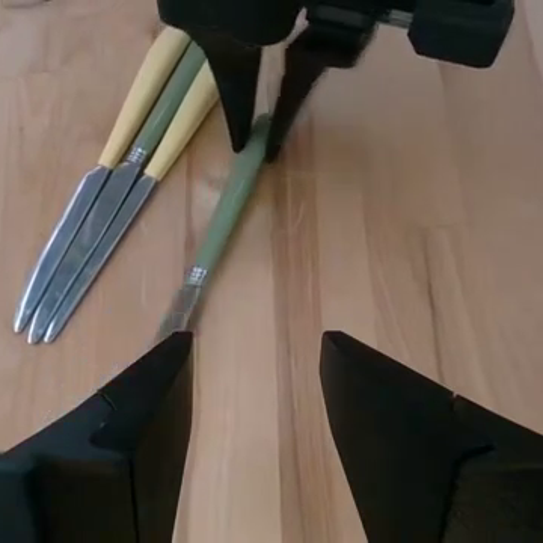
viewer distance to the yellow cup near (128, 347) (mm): No yellow cup in this image
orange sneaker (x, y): No orange sneaker visible
